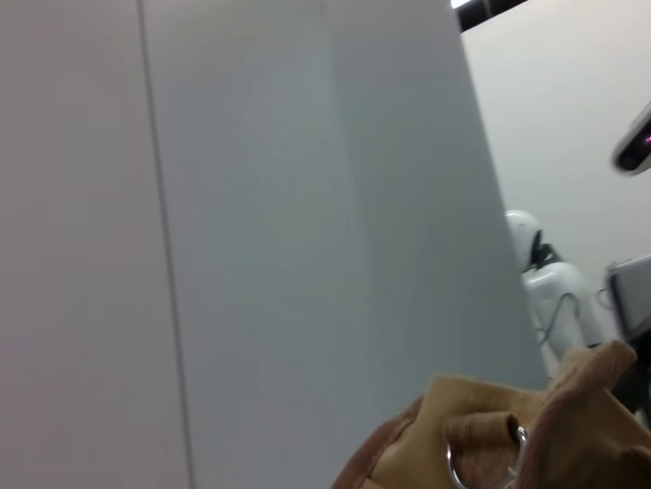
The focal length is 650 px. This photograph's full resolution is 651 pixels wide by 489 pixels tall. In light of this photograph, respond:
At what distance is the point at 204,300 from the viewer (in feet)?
2.074

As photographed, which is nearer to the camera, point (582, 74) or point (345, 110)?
point (345, 110)

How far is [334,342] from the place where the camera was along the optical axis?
2.631 ft

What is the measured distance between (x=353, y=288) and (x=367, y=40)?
0.472 m

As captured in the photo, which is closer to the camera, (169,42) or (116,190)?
(116,190)

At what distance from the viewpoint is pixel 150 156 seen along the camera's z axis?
0.628m

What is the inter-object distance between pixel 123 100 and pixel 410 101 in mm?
640

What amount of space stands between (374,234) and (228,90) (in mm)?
307

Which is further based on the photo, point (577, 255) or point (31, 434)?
point (577, 255)

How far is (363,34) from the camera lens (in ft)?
3.632

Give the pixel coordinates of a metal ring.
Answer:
(474, 468)

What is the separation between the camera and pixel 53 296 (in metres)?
0.507

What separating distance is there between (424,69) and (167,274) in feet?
2.589

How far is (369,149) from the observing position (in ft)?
3.302

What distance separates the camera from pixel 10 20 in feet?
1.795

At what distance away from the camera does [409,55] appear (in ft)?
3.937

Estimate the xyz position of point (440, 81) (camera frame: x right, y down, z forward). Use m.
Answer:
(0.220, -0.312, 1.253)

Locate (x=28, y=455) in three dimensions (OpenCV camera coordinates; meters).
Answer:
(-0.207, 0.147, 0.460)
